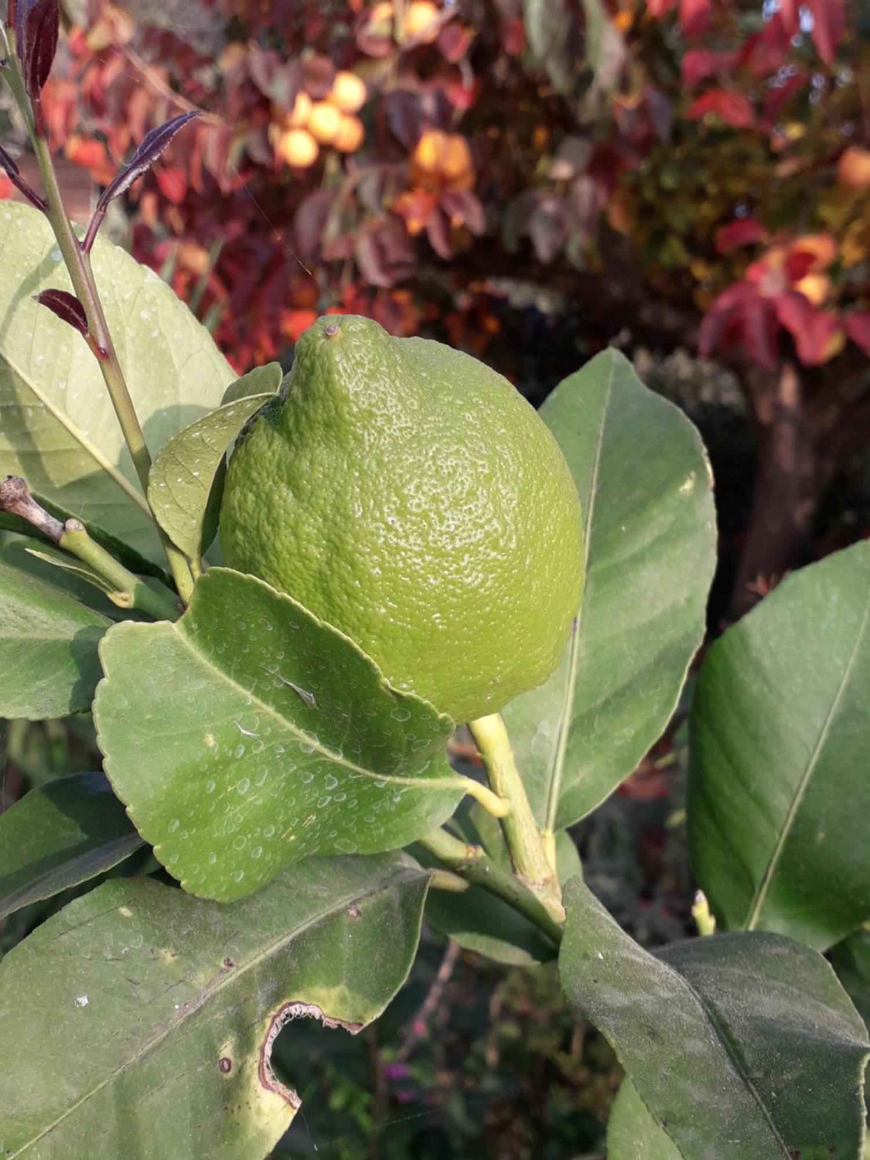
**Question:** Out of the green stem seen at (519, 811) and the point at (466, 458), which is closer in?
**Answer:** The point at (466, 458)

**Question:** From the camera's point of view, which is nearer: the leaf with water droplet seen at (285, 742) or the leaf midrib seen at (575, 630)?
**Answer:** The leaf with water droplet

**Question:** Let me know how far beyond the brown damaged leaf spot seen at (272, 1035) the citrus leaf seen at (619, 590) sits along the viewing direction.
**Answer:** 0.073 m

**Question:** Estimate the distance from the camera to the green lemon.
**Answer:** 0.205 m

**Question:** How far from the camera would you say the point at (528, 475) is?
**Answer:** 0.215 m

**Question:** Could you work out the distance between the green stem seen at (519, 811) and the point at (59, 623)?
**Answer:** 0.092 m

**Question:** Give an estimate of the distance between the brown damaged leaf spot seen at (272, 1035) and the leaf midrib seen at (575, 630).
**Answer:** 0.115 m

